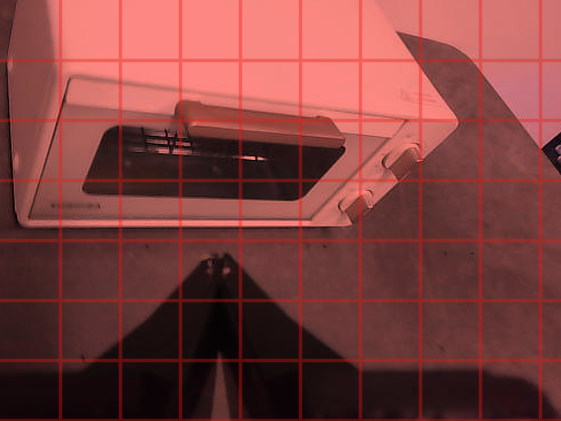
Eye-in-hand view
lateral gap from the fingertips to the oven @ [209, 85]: 0.7cm left.
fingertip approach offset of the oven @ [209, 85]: 25.1cm.
